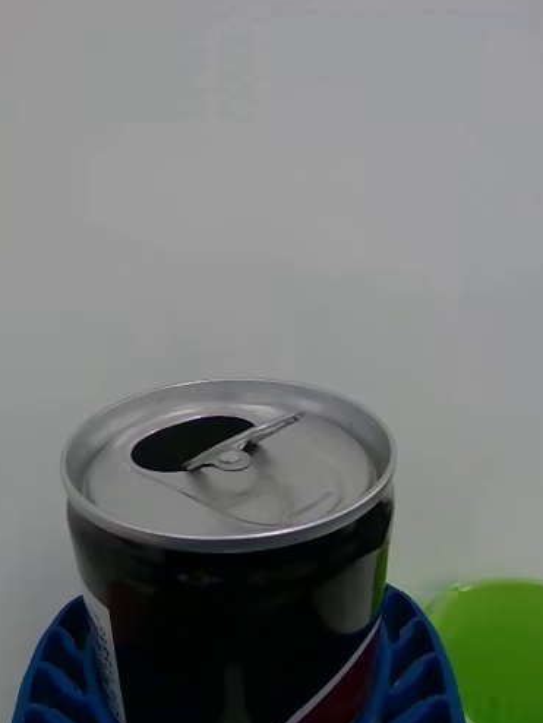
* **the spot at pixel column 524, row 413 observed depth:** 14.9 inches
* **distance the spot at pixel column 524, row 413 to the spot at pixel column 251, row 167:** 10.1 inches
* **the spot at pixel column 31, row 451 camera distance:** 7.8 inches
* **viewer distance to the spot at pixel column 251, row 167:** 8.6 inches
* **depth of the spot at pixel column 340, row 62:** 9.0 inches
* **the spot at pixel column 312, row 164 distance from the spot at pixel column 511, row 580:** 12.2 inches
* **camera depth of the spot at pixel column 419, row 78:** 10.0 inches
